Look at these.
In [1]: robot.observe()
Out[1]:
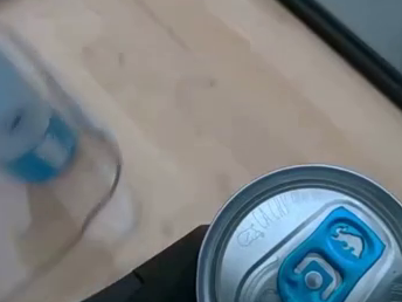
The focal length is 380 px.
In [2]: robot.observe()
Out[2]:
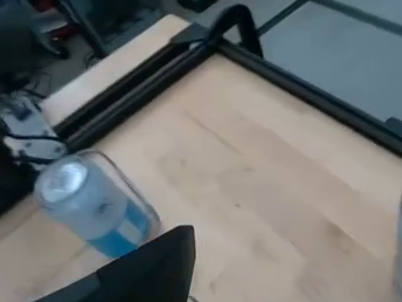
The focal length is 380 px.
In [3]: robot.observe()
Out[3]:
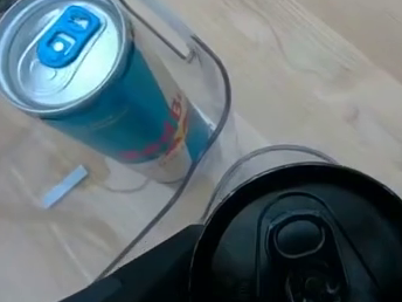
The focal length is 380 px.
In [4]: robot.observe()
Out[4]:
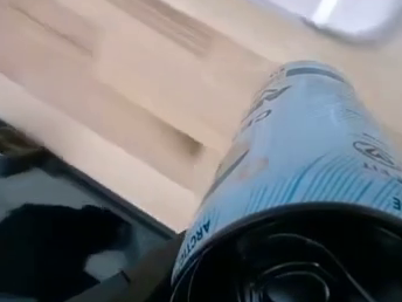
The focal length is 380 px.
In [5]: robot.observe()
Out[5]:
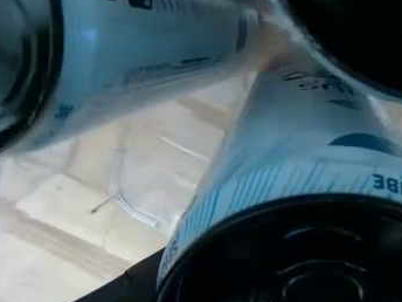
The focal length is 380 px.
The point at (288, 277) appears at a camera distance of 6.5 centimetres.
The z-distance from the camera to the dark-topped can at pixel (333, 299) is 6.3 centimetres.
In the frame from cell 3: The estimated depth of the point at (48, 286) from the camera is 27.3 centimetres.
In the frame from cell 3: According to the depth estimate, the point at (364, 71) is 25.4 centimetres from the camera.
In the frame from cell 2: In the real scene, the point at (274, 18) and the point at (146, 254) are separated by 215.5 centimetres, point to point.
